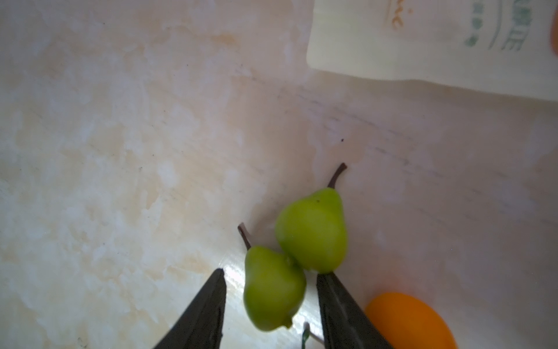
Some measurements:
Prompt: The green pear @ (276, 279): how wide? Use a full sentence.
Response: The green pear @ (276, 279) has a width of 1.1 inches.

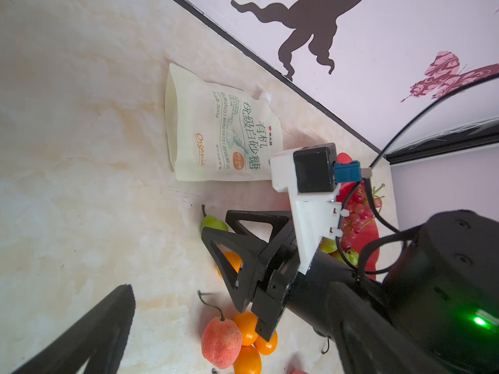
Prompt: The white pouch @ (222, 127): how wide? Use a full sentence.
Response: The white pouch @ (222, 127) has a width of 5.0 inches.

